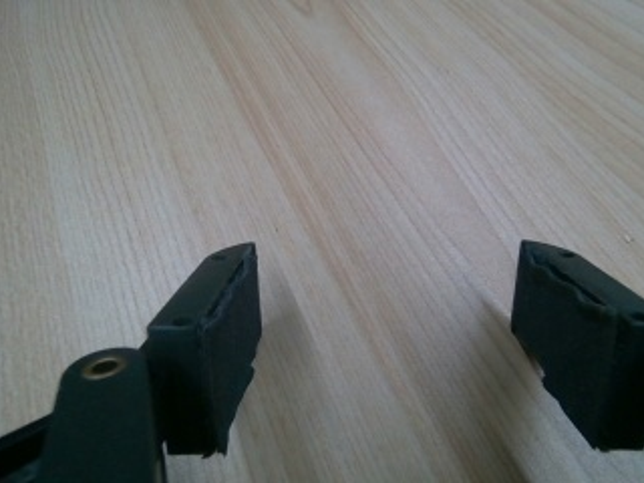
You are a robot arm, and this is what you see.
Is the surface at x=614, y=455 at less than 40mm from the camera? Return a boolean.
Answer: false
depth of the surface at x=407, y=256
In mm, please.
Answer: 115mm
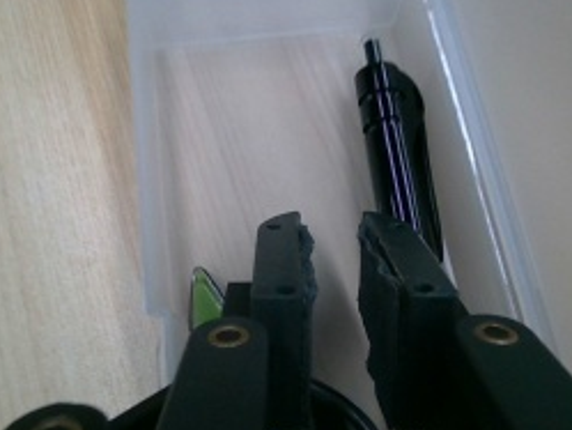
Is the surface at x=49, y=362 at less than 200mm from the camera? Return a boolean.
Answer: true
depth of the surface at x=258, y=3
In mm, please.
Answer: 141mm
